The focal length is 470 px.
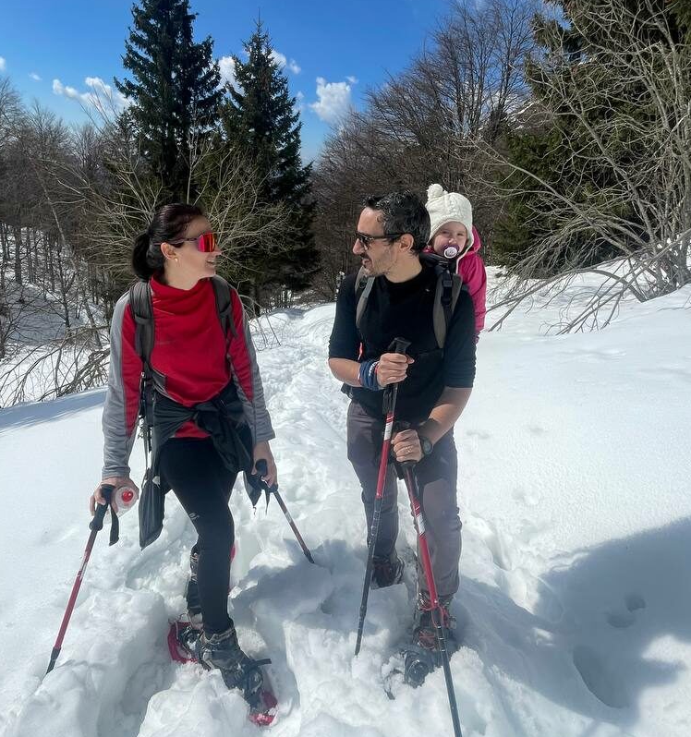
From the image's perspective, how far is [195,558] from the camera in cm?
212

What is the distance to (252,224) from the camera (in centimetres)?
1375

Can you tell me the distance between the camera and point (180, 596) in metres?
2.40

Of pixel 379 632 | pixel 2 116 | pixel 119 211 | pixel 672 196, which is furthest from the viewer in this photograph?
pixel 2 116

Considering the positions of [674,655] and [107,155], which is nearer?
[674,655]

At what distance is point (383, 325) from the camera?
1850 mm

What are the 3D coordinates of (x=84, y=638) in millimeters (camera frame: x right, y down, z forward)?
(-1076, 1103, 2007)

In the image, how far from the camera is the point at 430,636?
1.98 metres

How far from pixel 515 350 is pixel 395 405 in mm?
4409

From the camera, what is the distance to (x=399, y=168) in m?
19.5

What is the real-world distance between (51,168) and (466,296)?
545 inches

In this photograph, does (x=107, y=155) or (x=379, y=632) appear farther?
(x=107, y=155)

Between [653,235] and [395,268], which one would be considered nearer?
[395,268]

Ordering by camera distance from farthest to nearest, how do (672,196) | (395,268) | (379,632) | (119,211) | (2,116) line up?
(2,116), (119,211), (672,196), (379,632), (395,268)

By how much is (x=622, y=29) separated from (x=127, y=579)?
8486mm

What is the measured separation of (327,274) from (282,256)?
9.95 metres

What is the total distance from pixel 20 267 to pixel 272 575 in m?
26.1

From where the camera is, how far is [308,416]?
5.00 metres

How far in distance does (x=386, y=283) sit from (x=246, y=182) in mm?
12173

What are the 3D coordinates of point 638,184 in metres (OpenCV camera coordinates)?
(4.33, -2.75, 6.96)

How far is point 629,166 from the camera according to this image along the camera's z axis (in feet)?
23.8

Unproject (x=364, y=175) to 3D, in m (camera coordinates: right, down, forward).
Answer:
(0.87, -9.06, 21.48)

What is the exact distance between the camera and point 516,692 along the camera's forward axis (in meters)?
1.89
